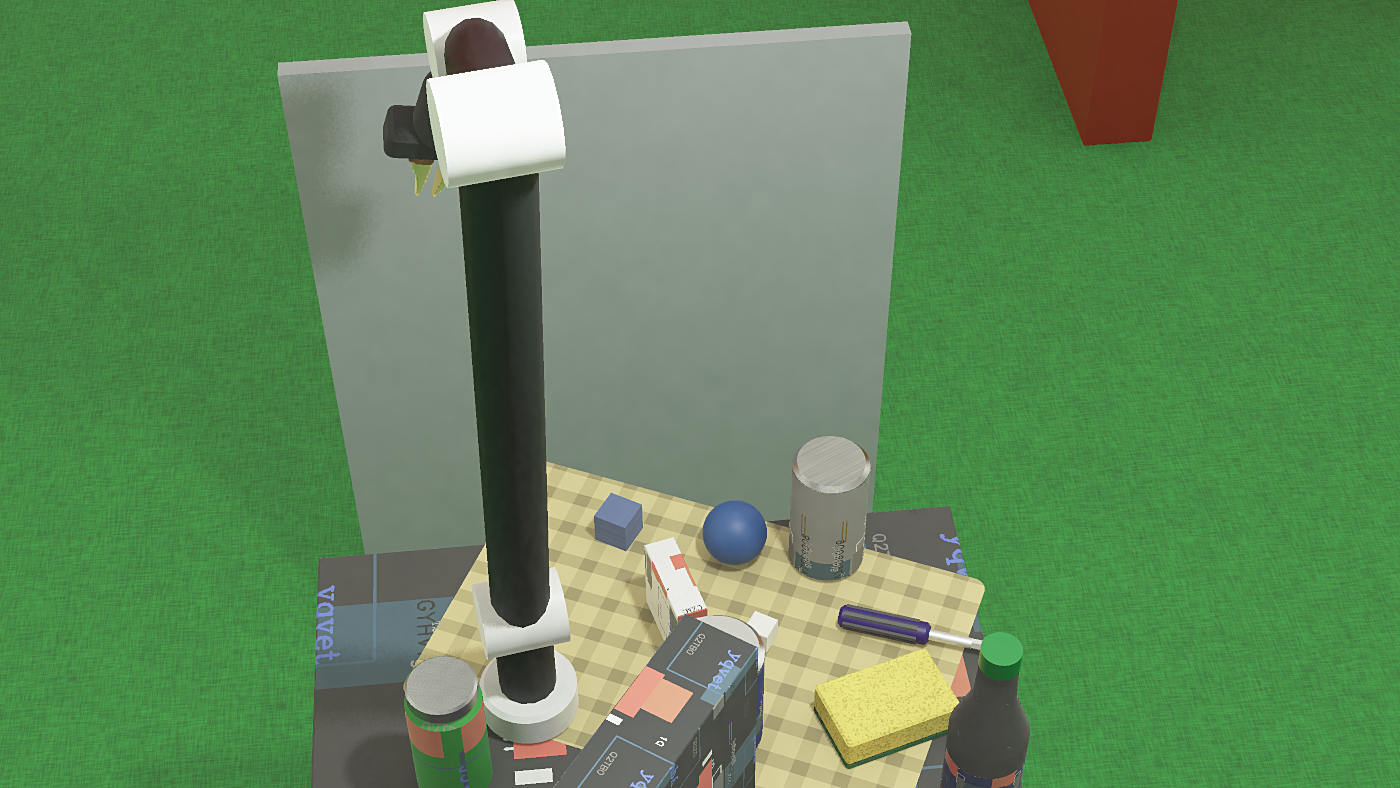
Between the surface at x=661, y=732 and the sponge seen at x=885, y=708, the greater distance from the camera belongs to the sponge seen at x=885, y=708.
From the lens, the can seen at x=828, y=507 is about 1.72 m away.
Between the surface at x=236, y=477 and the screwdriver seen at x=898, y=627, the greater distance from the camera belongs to the surface at x=236, y=477.
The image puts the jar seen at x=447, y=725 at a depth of 1.56 m.
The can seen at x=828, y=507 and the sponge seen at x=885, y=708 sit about 0.18 m from each other.
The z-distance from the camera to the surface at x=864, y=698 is 1.67 m.
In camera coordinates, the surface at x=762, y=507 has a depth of 2.37 m.
